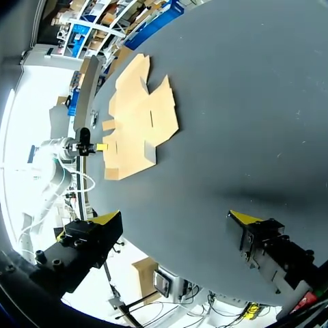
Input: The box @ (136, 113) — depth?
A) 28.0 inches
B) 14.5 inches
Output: B
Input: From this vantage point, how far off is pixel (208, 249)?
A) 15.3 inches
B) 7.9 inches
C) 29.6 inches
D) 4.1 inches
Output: B
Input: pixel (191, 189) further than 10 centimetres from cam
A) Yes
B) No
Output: A
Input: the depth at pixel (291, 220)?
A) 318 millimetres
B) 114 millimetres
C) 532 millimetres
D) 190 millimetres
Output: B
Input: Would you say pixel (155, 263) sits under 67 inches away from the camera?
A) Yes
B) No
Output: A
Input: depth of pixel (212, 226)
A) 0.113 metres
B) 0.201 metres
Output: B
